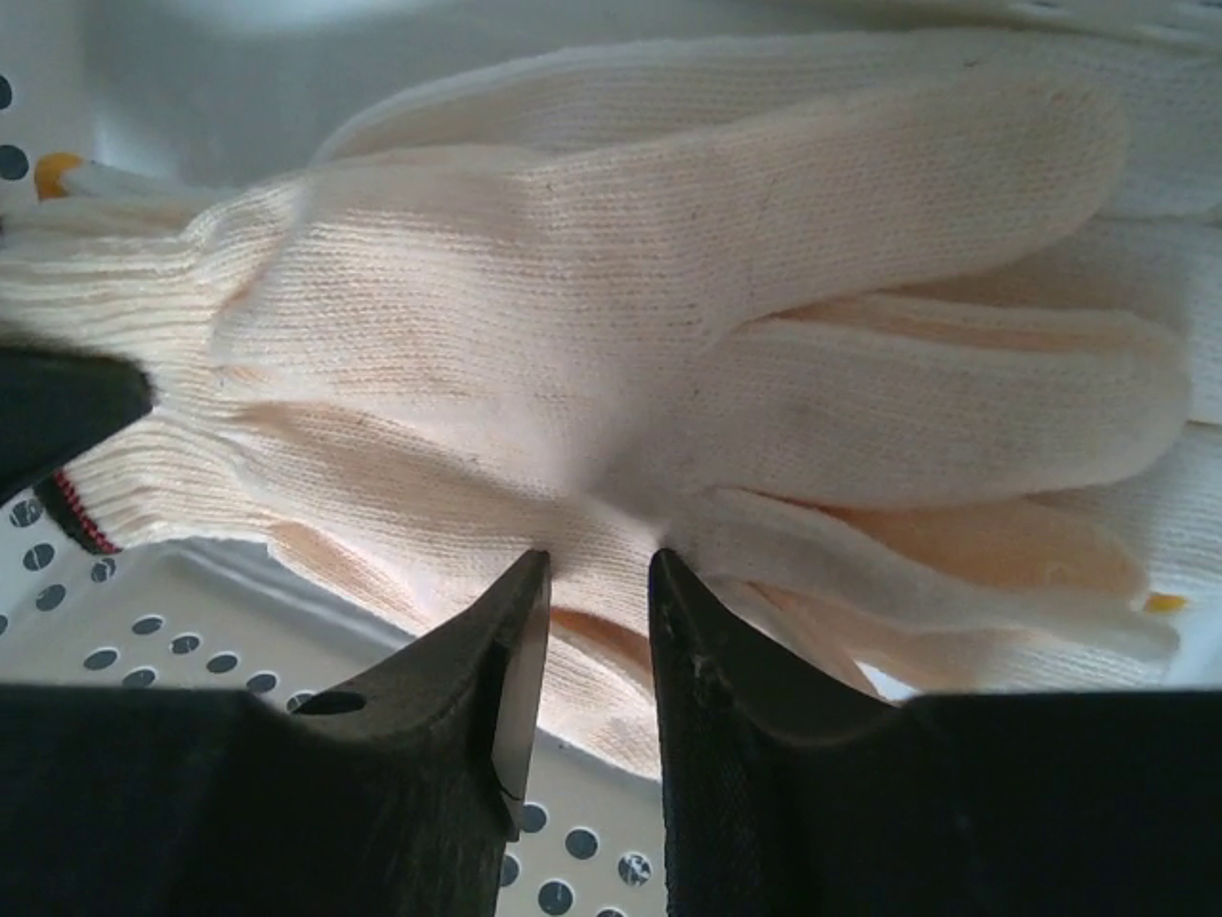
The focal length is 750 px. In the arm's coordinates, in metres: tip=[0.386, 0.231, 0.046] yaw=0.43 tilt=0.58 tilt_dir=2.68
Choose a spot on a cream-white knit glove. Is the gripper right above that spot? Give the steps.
Cream-white knit glove: at (434, 358)
Where the gripper would land: (599, 565)
Gap right in the image ≈ -0.020 m
Gap up in the image ≈ 0.045 m
Image right, in the arm's axes = (cos(yaw), sin(yaw)) = (cos(0.43), sin(0.43)) = (0.909, 0.417)
Image up, in the arm's axes = (-sin(yaw), cos(yaw)) = (-0.417, 0.909)
Move = gap right × image right + gap up × image up = -0.020 × (0.909, 0.417) + 0.045 × (-0.417, 0.909) = (-0.037, 0.033) m
Target = tip + move = (0.386, 0.231) + (-0.037, 0.033) = (0.349, 0.264) m
Length of the move = √((-0.037)² + 0.033²) = 0.050 m
Lined up (within 0.02 m)? 0.050 ≥ 0.02, so no
